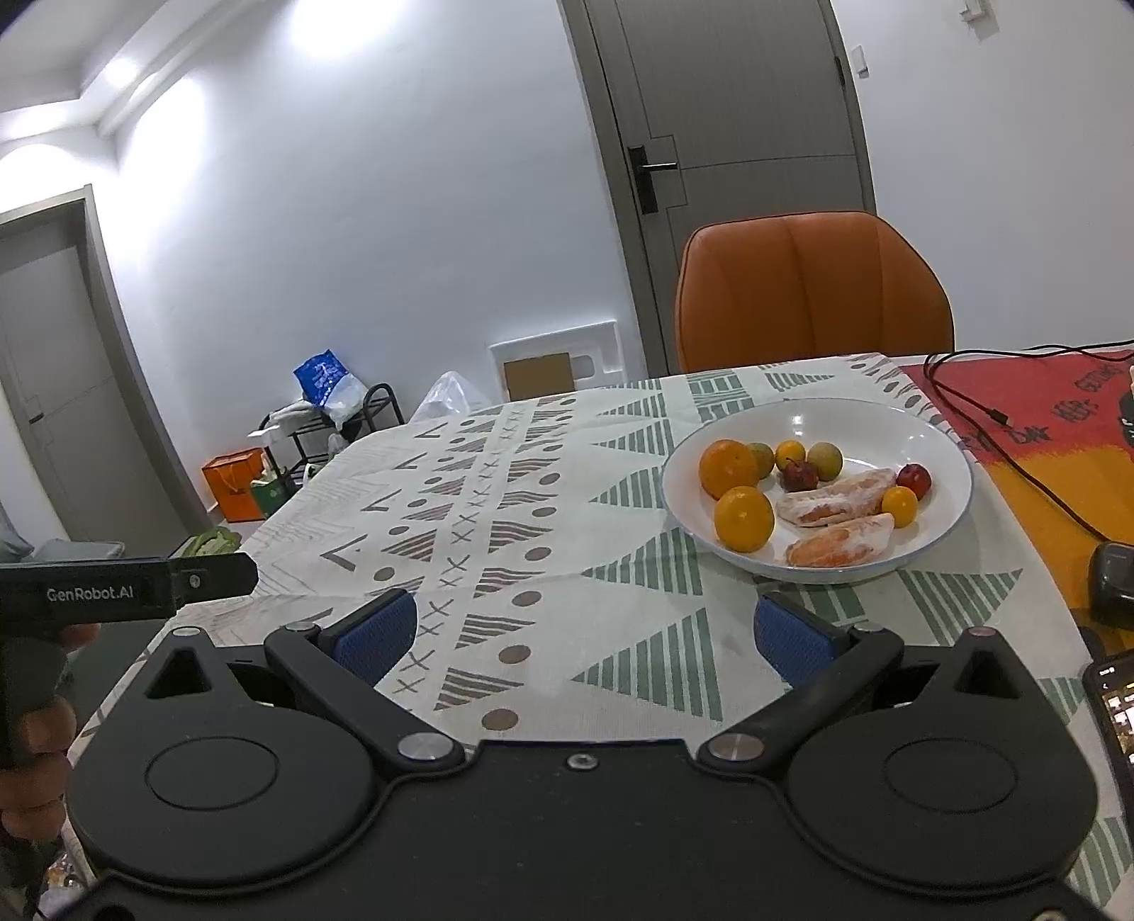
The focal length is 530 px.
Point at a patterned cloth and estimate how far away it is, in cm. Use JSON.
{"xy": [573, 615], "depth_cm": 30.1}
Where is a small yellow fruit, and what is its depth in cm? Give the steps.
Position in the image: (742, 516)
Edge pixels: (714, 520), (774, 520)
Span in pixels = 774 - 714 = 60 px
Actual span ≈ 3.5 cm
Distance from the camera = focal length × actual span / span in pixels = 530 × 3.5 / 60 = 30.9 cm
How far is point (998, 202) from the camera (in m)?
0.738
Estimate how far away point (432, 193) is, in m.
1.613
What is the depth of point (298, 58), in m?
1.362
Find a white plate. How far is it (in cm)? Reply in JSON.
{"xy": [876, 436], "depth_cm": 34.6}
